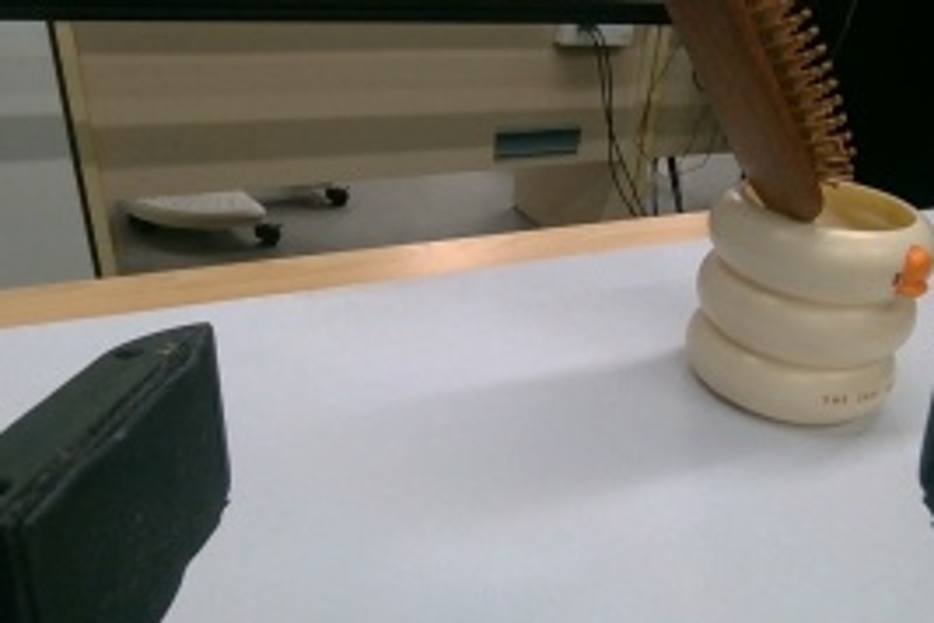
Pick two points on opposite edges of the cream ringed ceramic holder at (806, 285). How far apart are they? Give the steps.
Real size: about 9.8 cm
Edge pixels: (697, 278), (913, 321)
Size in the image = sqrt((913 - 697)^2 + (321 - 278)^2) = 220 px
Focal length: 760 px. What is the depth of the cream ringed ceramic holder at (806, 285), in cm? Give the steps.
Depth = focal length * real size / size in the image = 760 * 9.8 / 220 = 33.9 cm
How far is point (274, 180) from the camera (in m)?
1.496
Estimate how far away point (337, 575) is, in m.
0.266
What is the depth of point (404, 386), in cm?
37.5
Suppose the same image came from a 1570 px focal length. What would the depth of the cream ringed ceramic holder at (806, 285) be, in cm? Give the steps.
Depth = focal length * real size / size in the image = 1570 * 9.8 / 220 = 69.9 cm
